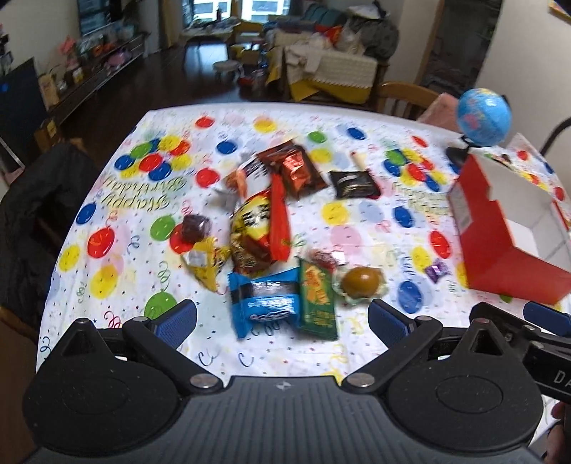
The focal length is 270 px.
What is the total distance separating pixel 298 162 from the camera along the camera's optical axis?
0.37 metres

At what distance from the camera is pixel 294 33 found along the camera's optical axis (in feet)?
6.57

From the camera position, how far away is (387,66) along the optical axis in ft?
5.54

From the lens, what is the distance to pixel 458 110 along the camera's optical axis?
0.46m

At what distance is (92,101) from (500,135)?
3363 millimetres

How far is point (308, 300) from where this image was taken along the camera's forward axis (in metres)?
0.26

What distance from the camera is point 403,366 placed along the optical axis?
2.56 inches

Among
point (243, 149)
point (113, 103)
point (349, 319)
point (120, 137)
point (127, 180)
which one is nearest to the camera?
point (349, 319)

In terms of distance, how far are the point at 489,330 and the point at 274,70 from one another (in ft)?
7.17

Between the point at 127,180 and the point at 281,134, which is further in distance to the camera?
the point at 281,134

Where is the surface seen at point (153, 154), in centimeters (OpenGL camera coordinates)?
(-23.7, 15.4, -43.4)

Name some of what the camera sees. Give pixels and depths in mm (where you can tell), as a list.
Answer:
- dark jacket [32, 214]
- empty red box [500, 257]: 264 mm
- blue packet [266, 303]: 253 mm
- red-and-yellow bag [257, 232]: 271 mm
- green packet [318, 300]: 271 mm
- wooden chair [407, 95]: 819 mm

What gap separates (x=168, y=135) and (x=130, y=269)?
1.009 ft

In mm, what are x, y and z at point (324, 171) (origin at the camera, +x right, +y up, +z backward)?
(71, 112, -439)

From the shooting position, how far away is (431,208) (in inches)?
16.47

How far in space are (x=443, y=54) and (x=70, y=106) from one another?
213.33 inches

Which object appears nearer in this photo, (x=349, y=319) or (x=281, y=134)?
(x=349, y=319)

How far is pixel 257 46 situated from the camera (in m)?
3.31
